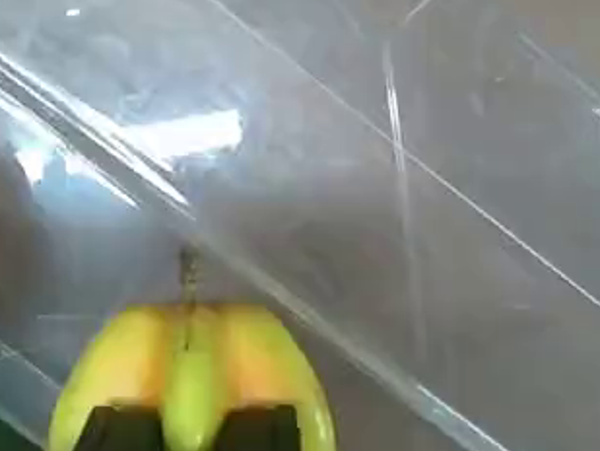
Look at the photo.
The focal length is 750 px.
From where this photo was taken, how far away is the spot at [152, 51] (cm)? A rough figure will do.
The camera is 30cm from the spot at [152, 51].
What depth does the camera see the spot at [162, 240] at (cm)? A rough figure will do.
30cm or so.
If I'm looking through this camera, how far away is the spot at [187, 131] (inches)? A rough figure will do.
12in or so.
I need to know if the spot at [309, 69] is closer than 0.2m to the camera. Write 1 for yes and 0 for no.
0
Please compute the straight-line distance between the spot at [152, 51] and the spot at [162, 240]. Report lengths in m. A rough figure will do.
Somewhere around 0.08m.
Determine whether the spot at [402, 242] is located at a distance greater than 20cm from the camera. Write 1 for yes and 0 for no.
1
